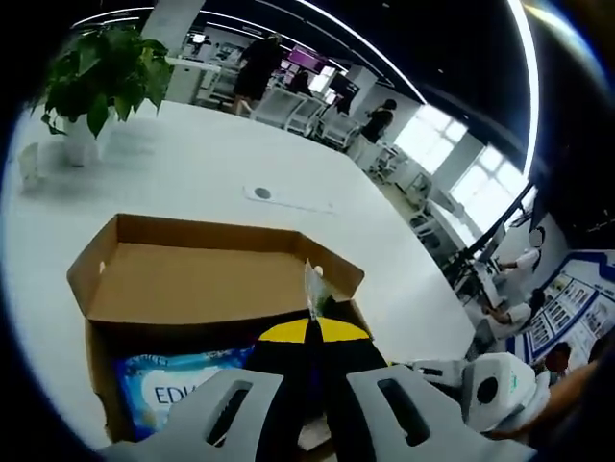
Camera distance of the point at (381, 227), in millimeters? Approximately 681 mm.
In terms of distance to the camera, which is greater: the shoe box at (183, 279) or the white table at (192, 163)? The white table.
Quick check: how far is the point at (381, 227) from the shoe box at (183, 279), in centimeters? Approximately 62.9 cm.
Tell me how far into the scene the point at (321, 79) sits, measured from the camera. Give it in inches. Approximately 194.5 in.
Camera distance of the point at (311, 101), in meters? Approximately 2.132 m.
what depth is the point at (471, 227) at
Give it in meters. Approximately 3.523 m.
